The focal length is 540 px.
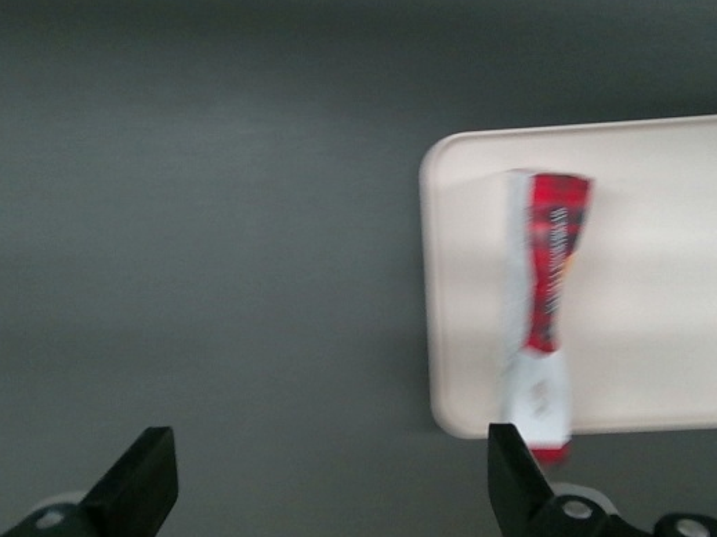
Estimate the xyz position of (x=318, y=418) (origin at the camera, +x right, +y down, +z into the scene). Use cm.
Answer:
(-3.6, 13.7, 49.2)

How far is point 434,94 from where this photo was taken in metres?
0.434

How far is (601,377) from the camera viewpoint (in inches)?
18.34

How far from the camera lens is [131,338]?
490 mm

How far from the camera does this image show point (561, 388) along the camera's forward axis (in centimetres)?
46.7

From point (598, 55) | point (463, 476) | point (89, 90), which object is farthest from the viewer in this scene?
point (463, 476)

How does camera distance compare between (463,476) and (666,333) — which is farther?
(463,476)

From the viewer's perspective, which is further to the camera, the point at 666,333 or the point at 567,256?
the point at 666,333

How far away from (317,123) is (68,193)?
0.228 meters

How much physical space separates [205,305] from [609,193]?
1.180 feet

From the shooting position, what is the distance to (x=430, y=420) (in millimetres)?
485

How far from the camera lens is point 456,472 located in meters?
0.492

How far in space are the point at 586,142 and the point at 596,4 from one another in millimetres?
107

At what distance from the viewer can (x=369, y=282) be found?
0.466 meters

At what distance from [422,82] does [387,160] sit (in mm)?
69

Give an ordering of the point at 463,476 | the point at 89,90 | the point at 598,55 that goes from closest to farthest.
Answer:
1. the point at 598,55
2. the point at 89,90
3. the point at 463,476

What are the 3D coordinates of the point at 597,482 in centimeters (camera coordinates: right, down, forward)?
(21.7, 19.4, 48.4)

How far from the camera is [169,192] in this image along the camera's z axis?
464 mm

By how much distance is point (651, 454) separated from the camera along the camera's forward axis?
0.476 meters

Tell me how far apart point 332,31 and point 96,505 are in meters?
0.400

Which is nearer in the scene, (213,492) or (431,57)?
(431,57)

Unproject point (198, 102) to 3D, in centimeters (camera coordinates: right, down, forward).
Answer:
(-13.5, -13.9, 44.8)

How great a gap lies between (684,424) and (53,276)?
0.578m
